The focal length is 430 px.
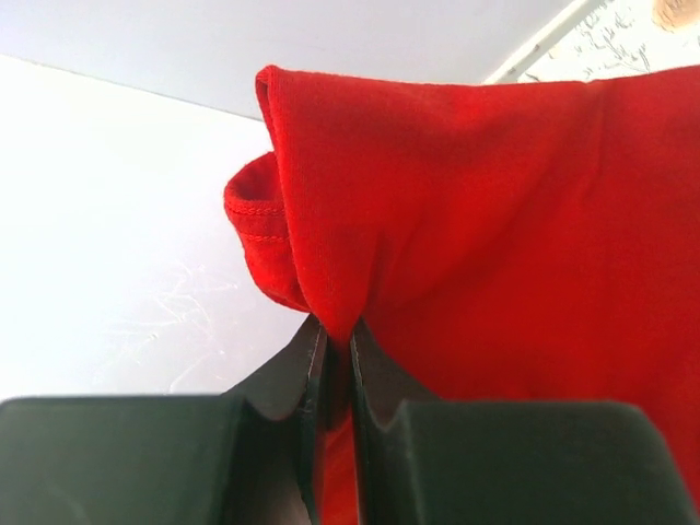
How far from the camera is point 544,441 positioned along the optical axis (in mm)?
31

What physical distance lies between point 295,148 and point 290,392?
0.065 m

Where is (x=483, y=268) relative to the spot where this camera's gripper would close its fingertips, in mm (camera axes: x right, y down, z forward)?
(59, -17, 25)

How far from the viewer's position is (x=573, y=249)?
18.8 cm

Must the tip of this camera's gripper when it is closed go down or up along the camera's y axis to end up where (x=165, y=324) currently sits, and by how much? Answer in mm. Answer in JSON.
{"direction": "down", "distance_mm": 27}

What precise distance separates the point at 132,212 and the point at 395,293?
27.9 centimetres

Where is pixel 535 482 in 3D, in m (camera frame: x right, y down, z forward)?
(0.013, 0.015, 0.029)

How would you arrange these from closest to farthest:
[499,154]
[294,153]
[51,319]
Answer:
[294,153] < [499,154] < [51,319]

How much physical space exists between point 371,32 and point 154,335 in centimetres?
29.4

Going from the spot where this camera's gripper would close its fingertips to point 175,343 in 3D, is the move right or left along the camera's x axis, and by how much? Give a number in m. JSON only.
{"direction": "left", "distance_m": 0.127}

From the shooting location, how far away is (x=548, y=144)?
17.5cm

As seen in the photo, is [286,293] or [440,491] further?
[286,293]

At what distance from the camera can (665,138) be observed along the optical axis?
0.190 meters

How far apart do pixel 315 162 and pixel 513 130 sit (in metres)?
0.090

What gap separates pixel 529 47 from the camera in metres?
0.349

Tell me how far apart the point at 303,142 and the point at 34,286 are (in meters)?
0.286

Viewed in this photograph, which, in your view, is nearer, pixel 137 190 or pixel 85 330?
pixel 85 330

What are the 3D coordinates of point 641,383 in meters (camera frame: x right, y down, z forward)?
(0.123, 0.048, 0.173)

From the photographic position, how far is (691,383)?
0.166 metres

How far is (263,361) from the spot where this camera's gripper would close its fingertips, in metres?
0.226

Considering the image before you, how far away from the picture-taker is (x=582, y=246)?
18.8cm

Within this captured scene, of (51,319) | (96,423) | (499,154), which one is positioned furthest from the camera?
(51,319)

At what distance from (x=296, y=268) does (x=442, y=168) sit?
6.4 cm

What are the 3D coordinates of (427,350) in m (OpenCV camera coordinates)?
(0.034, 0.033, 0.169)

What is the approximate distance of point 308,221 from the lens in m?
0.116

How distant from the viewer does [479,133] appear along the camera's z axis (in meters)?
0.154

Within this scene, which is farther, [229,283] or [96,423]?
[229,283]
